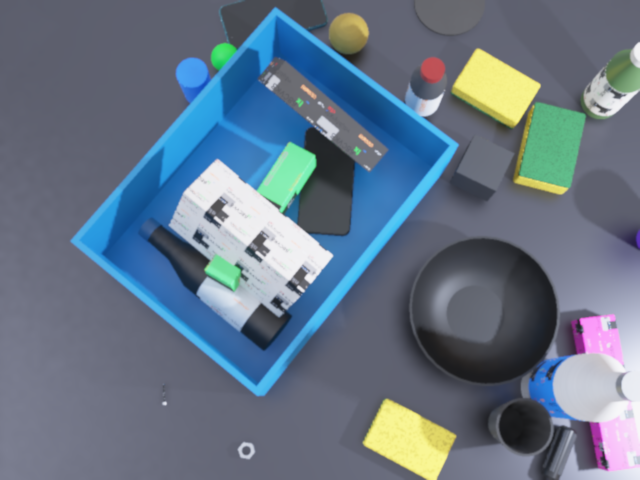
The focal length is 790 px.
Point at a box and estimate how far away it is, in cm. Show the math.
Location: (249, 237)
Edges: (188, 188), (306, 286)
Apparent size = sqrt((306 - 188)^2 + (286 - 188)^2) = 153 px
Actual size ≈ 18.4 cm
Depth = focal length * actual size / apparent size = 790 * 18.4 / 153 = 95.0 cm
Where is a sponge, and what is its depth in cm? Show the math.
Location: (409, 439)
Edges: (373, 421), (445, 458)
Apparent size = sqrt((445 - 373)^2 + (458 - 421)^2) = 81 px
Actual size ≈ 10.3 cm
Depth = focal length * actual size / apparent size = 790 * 10.3 / 81 = 100.5 cm
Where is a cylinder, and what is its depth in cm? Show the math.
Location: (192, 77)
Edges: (180, 84), (207, 72)
Apparent size = sqrt((207 - 180)^2 + (84 - 72)^2) = 30 px
Actual size ≈ 4.1 cm
Depth = focal length * actual size / apparent size = 790 * 4.1 / 30 = 108.0 cm
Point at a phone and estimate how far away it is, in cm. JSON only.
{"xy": [326, 188], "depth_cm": 110.7}
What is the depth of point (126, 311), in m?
1.086
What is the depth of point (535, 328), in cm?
105.3
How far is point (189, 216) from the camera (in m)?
0.975
